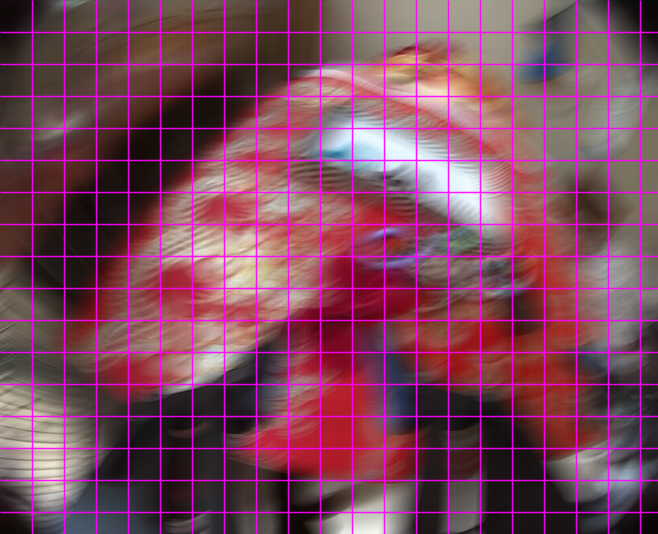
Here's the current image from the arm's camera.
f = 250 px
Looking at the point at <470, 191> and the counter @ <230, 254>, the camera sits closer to the counter @ <230, 254>.
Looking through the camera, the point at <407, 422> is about 65 mm away.
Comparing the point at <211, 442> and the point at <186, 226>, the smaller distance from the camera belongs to the point at <211, 442>.
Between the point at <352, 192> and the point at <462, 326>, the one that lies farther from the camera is the point at <352, 192>.
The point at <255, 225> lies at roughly 266 mm from the camera.
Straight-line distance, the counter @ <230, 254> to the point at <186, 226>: 68 mm.
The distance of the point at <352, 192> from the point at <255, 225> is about 135 mm.
